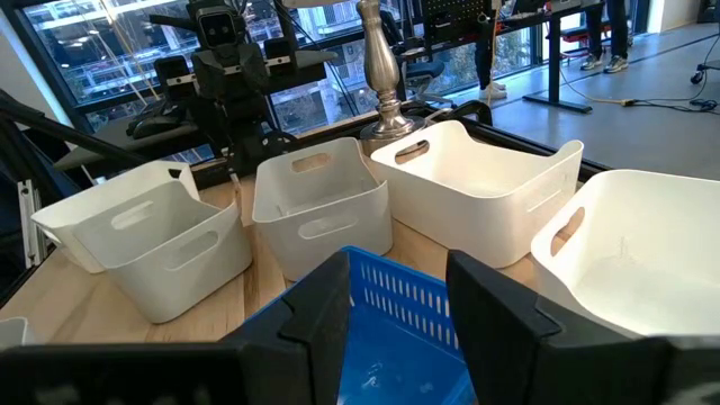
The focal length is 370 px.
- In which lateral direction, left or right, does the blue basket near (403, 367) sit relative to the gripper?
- right
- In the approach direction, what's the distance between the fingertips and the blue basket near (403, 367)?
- Looks like 113 millimeters.
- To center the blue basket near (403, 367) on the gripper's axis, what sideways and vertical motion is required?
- Shift 16 millimeters right and 152 millimeters down.
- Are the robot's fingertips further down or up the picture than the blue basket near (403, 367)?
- In the picture, the robot's fingertips appear further up.
